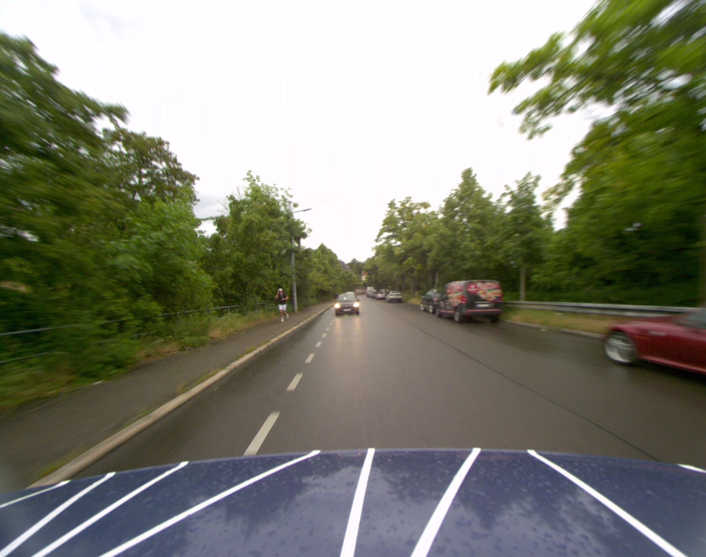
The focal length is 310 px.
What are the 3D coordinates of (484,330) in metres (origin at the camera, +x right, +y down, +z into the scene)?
(5.10, 2.01, 11.63)

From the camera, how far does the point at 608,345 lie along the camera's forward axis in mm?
5477

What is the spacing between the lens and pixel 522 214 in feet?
42.5

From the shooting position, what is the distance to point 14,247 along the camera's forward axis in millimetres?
5432

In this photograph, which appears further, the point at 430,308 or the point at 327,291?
the point at 327,291

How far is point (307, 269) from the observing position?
27120 mm

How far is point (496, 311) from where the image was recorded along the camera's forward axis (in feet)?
42.3

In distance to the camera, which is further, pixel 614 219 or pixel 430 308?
pixel 430 308

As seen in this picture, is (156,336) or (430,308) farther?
(430,308)

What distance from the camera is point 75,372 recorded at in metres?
6.01

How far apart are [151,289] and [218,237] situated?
4487mm

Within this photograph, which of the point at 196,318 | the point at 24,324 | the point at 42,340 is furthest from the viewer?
the point at 196,318

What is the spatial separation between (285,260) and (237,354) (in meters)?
18.3

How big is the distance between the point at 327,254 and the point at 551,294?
153 feet

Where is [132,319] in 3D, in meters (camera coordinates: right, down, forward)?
(-5.41, 1.03, 8.04)

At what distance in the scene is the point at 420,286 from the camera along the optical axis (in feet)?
192

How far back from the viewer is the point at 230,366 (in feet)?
24.0

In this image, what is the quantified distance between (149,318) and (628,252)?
18681 millimetres

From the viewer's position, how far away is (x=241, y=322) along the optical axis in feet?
47.8

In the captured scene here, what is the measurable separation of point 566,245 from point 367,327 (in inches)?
441

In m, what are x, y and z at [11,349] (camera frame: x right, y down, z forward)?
(-6.38, 1.35, 6.23)

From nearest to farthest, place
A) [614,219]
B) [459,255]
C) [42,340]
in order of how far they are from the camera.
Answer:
[42,340] → [614,219] → [459,255]

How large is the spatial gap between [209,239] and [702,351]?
1641cm
